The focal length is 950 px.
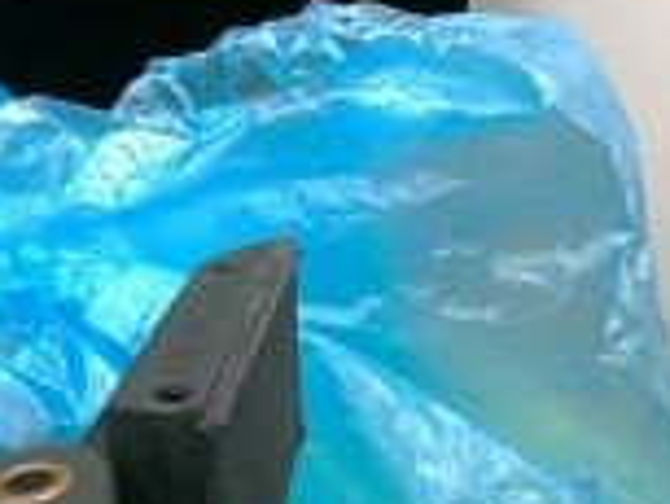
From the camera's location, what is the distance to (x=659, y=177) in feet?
5.349

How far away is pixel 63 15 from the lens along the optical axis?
1.470m

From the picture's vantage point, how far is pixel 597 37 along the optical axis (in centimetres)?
165.2

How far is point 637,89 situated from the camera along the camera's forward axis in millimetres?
1617

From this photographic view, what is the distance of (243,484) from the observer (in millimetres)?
81

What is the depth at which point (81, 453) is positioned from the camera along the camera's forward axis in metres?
0.074

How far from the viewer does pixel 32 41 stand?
4.757 feet

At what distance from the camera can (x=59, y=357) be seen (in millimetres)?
130
